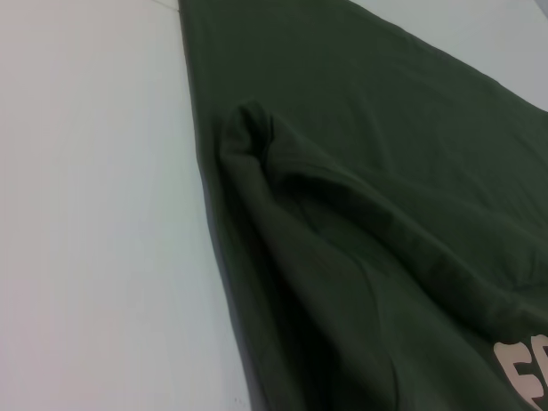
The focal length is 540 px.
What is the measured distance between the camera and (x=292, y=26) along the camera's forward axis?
397 mm

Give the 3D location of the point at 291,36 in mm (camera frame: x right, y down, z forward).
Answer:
(12, -120, 388)

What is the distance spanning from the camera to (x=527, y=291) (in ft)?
1.20

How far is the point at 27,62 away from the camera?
0.759 ft

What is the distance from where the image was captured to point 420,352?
0.26m

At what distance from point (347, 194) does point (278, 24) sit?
6.15 inches

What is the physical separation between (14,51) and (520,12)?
886mm

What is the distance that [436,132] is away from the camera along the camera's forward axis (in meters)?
0.44

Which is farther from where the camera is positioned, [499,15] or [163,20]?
[499,15]

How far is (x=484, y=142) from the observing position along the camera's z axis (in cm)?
47.9

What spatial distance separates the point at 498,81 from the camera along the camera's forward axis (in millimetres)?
609

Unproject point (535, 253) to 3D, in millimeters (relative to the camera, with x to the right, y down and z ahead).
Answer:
(189, 35, 395)

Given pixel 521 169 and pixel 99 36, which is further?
pixel 521 169

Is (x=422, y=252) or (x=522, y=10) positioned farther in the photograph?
(x=522, y=10)

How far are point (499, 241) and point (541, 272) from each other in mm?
42

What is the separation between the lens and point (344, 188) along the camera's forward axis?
0.30 metres

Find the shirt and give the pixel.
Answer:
(366, 173)

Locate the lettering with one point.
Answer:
(531, 377)

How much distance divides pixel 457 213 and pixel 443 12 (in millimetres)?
362
